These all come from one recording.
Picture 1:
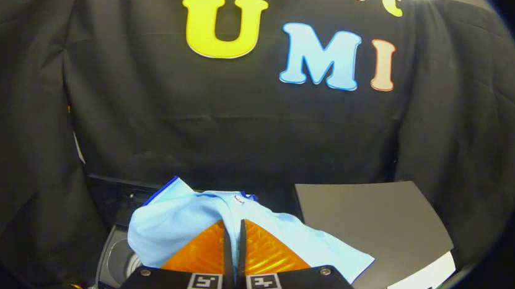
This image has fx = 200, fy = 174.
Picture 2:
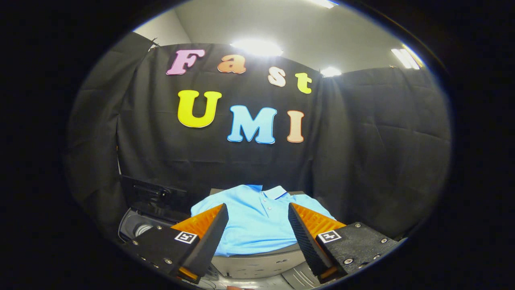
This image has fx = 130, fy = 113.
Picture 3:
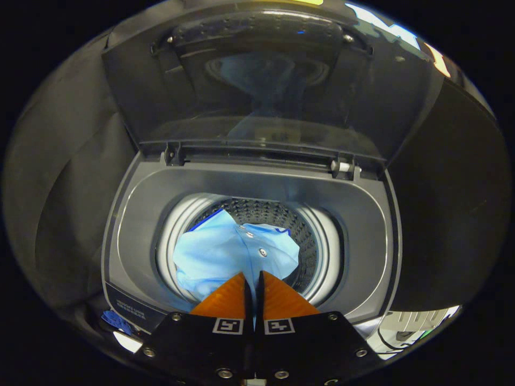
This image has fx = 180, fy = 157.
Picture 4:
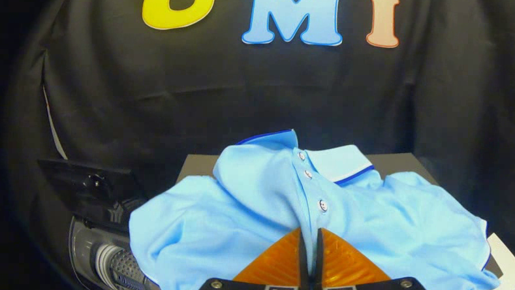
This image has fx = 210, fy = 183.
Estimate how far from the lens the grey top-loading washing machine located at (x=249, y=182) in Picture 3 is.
22.5 centimetres
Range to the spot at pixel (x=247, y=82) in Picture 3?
13.0 centimetres
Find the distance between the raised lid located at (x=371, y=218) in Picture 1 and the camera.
34.4 centimetres
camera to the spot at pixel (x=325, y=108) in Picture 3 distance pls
14.5 centimetres
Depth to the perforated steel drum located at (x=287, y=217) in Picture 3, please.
26.4 centimetres
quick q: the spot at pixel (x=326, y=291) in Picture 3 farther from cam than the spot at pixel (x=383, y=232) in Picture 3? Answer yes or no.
yes
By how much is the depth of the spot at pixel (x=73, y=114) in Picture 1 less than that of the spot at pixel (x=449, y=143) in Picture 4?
8.3 centimetres
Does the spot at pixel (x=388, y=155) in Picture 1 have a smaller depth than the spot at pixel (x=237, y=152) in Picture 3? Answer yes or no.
no
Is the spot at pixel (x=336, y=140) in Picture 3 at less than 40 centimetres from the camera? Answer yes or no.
yes
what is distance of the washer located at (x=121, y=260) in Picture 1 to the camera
36.9 centimetres
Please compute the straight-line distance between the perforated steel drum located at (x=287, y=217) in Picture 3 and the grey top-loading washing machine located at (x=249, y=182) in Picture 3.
8.9 centimetres
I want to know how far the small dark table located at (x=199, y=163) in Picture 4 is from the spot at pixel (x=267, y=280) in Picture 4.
24.6 centimetres
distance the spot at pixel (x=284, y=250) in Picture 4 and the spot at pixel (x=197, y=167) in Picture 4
21.6 centimetres
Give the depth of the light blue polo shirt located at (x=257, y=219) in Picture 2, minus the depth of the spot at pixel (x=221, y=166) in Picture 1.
-65.6 centimetres
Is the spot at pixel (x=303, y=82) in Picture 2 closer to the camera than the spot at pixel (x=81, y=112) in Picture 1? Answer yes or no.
no
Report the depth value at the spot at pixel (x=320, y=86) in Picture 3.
12.4 centimetres
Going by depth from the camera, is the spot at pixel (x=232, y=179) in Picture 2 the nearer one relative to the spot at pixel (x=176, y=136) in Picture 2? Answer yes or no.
no
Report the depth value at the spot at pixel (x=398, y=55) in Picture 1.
78.1 centimetres
